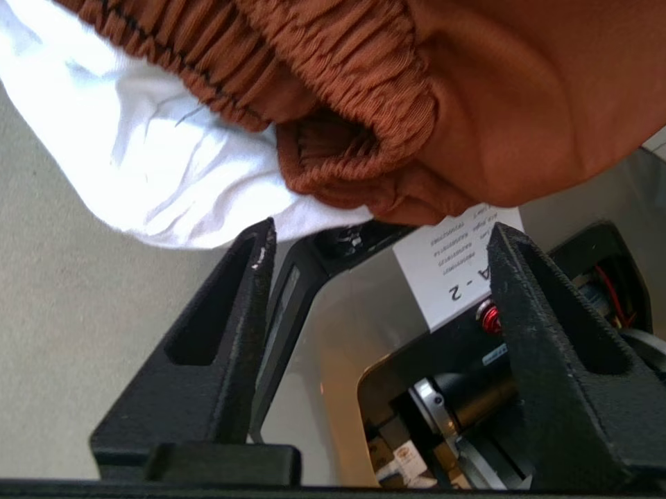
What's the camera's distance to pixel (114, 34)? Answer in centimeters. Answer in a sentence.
The depth of pixel (114, 34) is 12.8 cm.
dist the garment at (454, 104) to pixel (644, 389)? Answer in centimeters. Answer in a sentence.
The segment joining the garment at (454, 104) and pixel (644, 389) has a length of 11.3 cm.
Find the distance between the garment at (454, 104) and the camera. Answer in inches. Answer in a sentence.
The z-distance from the camera to the garment at (454, 104) is 6.3 in.
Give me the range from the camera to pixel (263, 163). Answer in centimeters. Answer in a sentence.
Seen from the camera, pixel (263, 163) lies at a depth of 17.4 cm.
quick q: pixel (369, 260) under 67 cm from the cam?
Yes
